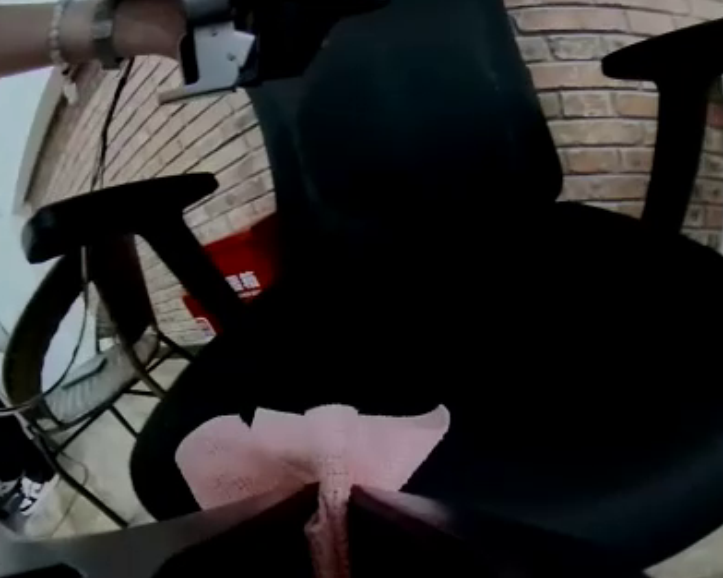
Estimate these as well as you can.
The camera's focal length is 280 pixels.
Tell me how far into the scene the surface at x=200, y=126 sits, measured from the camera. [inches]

Somewhere near 28.7 in.

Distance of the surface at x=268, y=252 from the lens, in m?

I'd estimate 0.631 m.

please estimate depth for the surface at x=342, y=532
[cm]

The camera is 7.9 cm from the surface at x=342, y=532.

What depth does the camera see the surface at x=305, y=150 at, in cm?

Looks like 45.5 cm.

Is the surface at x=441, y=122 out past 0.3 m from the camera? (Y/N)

Y

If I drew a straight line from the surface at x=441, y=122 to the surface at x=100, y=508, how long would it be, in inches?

I get 47.4 in.

